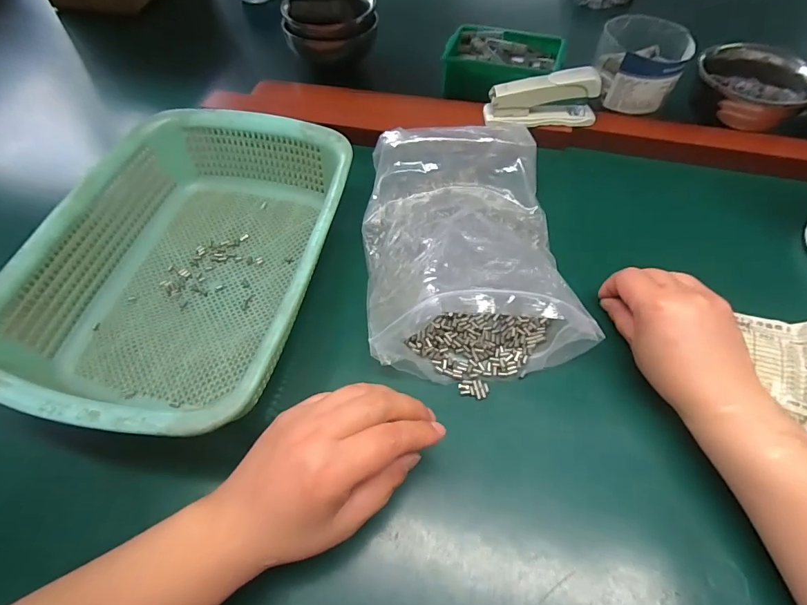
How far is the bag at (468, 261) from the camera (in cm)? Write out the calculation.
Endpoints: (483, 126), (483, 398)
Physical span ≈ 24.0 cm
Span in the image = 398 - 126 = 272 px
Focal length ≈ 420 px
Depth = focal length * physical span / span in the image = 420 * 24.0 / 272 = 37.1 cm
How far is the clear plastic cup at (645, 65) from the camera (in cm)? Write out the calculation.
Endpoints: (595, 54), (696, 54)
Physical span ≈ 12.0 cm
Span in the image = 696 - 595 = 101 px
Depth = focal length * physical span / span in the image = 420 * 12.0 / 101 = 49.9 cm
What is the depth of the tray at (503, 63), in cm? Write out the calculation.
Endpoints: (443, 53), (561, 65)
Physical span ≈ 15.7 cm
Span in the image = sqrt((561 - 443)^2 + (65 - 53)^2) = 119 px
Depth = focal length * physical span / span in the image = 420 * 15.7 / 119 = 55.4 cm
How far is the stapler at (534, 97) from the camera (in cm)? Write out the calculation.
Endpoints: (488, 95), (600, 95)
Physical span ≈ 12.5 cm
Span in the image = 600 - 488 = 112 px
Depth = focal length * physical span / span in the image = 420 * 12.5 / 112 = 46.9 cm
